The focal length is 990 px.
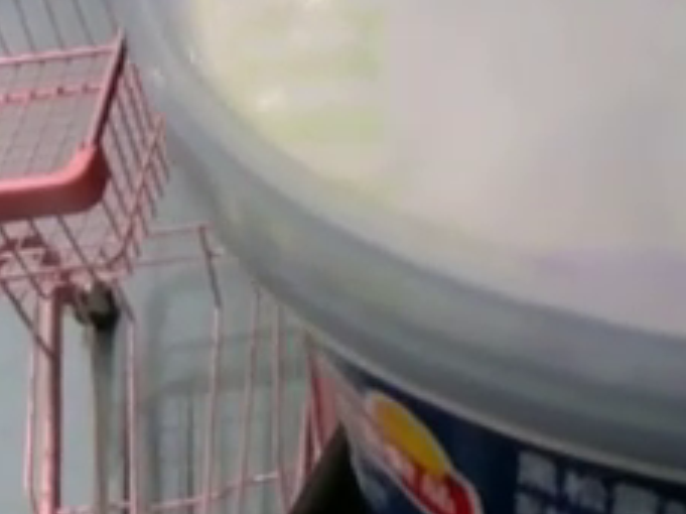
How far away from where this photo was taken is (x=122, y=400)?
4.501 ft

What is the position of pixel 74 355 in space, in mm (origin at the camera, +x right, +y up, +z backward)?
(-348, -136, -1445)

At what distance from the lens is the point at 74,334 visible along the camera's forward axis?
4.825ft

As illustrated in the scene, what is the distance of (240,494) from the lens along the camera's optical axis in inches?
48.56

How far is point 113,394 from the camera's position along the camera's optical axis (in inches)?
54.45

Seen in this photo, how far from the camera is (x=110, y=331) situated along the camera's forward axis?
145.6cm

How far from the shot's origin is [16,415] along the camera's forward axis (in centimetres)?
141.7

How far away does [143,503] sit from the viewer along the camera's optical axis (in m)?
1.26

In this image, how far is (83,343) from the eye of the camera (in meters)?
1.46

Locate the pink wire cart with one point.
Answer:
(4,198)
